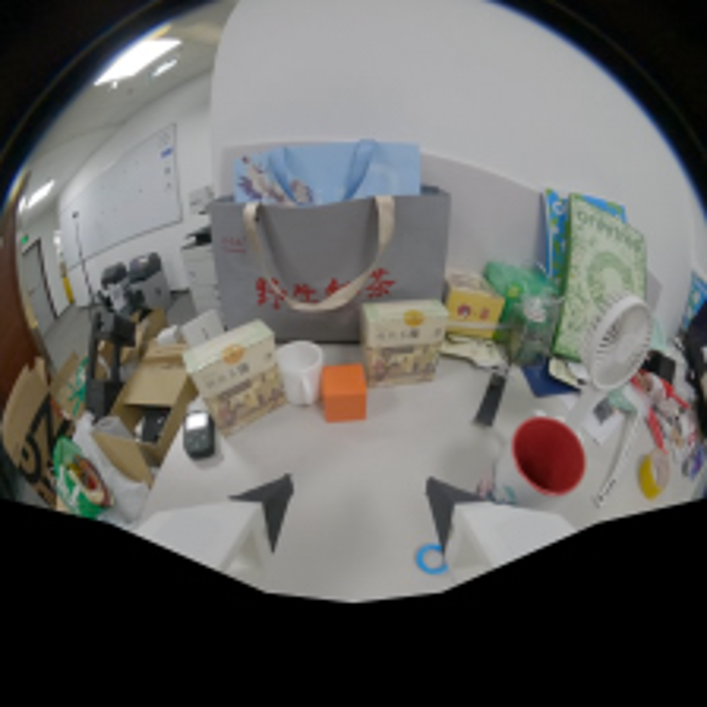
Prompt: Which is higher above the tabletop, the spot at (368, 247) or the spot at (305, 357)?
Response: the spot at (368, 247)

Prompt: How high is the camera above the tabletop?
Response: approximately 261 mm

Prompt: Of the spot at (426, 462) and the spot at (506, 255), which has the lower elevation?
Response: the spot at (426, 462)

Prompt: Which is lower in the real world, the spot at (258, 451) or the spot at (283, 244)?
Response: the spot at (258, 451)

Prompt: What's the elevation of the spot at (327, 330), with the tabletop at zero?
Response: approximately 48 mm

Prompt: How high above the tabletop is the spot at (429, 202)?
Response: approximately 232 mm

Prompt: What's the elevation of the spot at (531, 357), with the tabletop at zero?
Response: approximately 24 mm

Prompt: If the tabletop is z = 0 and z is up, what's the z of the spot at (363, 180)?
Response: approximately 256 mm

